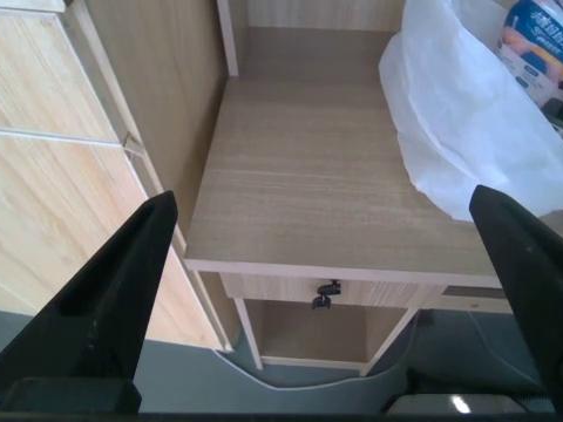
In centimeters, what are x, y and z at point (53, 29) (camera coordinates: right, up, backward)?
(-16.2, 12.8, -27.9)

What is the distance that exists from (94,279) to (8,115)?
1.164ft

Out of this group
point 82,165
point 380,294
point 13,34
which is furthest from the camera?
point 380,294

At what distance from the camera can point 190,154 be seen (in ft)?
1.729

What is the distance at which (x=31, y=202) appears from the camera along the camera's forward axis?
488 millimetres

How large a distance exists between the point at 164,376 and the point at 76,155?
794mm

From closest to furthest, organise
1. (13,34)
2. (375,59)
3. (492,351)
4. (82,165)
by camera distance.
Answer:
1. (13,34)
2. (82,165)
3. (375,59)
4. (492,351)

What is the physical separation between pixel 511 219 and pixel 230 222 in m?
0.363

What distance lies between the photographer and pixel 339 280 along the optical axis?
463mm

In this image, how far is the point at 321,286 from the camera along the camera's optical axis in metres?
0.451

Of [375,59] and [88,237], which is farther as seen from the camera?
[375,59]

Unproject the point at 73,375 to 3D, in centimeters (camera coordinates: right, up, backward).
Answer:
(-3.8, -3.0, -7.0)

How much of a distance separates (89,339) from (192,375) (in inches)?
40.90

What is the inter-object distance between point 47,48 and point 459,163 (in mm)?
394

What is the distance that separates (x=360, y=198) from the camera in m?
0.469

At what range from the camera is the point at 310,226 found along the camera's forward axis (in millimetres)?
446

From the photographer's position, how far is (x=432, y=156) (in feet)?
1.444

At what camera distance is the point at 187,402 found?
0.978 meters

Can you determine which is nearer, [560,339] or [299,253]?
[560,339]

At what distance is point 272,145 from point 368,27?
12.49 inches

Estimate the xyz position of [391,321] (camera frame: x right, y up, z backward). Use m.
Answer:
(0.195, -0.200, -0.699)

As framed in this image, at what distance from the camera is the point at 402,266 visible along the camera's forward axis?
0.416 m

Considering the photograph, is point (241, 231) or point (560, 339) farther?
point (241, 231)
